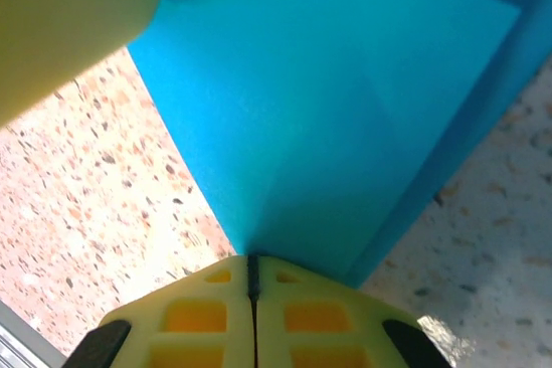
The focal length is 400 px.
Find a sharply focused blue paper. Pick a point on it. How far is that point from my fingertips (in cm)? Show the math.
Where the fingertips would meet: pixel (255, 277), depth: about 9.3 cm
Sharply focused blue paper: pixel (341, 37), depth: about 6.0 cm
Ahead = object depth - fingertip depth = 6.0 - 9.3 = -3.3 cm
Right of the fingertips: about 1.3 cm
Down from the fingertips: about -4.9 cm
Straight-line distance = sqrt(ahead^2 + right^2 + down^2) = sqrt((-3.3)^2 + 1.3^2 + (-4.9)^2) = 6.0 cm
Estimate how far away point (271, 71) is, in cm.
6.8
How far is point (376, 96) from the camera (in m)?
0.062
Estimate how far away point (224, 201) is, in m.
0.087
